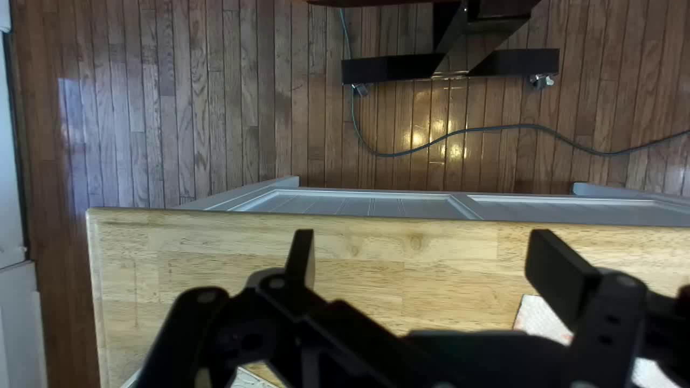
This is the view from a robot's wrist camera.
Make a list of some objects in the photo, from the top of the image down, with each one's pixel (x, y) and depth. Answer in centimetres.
- black metal stand: [532, 54], 112.1 cm
- white paper towel: [535, 316], 42.9 cm
- white cabinet: [22, 364], 156.3 cm

